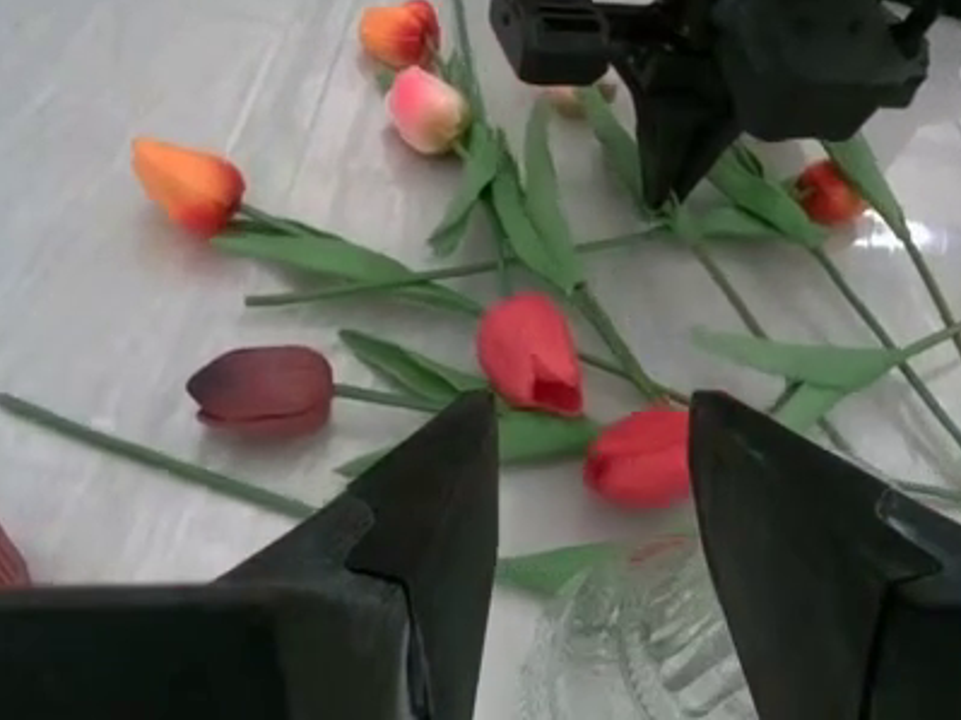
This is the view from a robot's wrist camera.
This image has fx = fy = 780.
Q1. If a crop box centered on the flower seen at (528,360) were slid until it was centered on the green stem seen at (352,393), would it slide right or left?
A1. Left

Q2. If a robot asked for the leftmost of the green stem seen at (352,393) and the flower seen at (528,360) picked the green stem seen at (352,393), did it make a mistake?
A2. No

